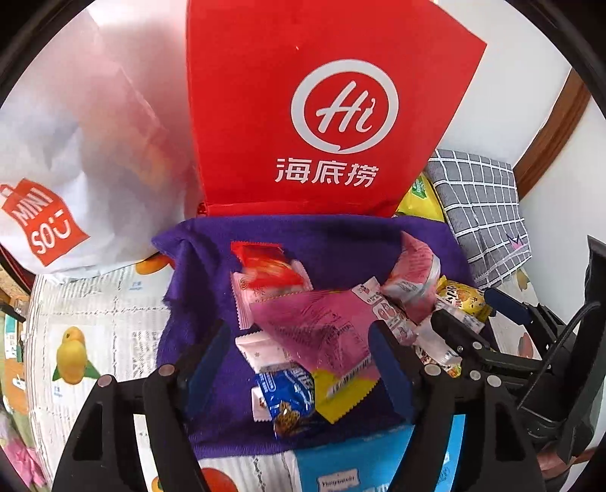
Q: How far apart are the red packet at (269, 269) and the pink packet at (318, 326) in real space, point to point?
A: 0.073 m.
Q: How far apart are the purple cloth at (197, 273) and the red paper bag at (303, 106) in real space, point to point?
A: 0.164 m.
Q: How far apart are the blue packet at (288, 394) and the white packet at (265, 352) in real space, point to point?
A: 0.040 m.
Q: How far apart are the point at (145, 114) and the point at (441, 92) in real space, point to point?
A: 0.252 m.
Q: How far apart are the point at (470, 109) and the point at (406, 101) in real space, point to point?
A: 0.251 m.
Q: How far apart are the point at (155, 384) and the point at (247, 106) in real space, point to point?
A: 0.162 m.
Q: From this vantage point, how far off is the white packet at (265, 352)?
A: 0.173 m.
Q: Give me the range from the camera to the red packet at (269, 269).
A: 0.200 m.
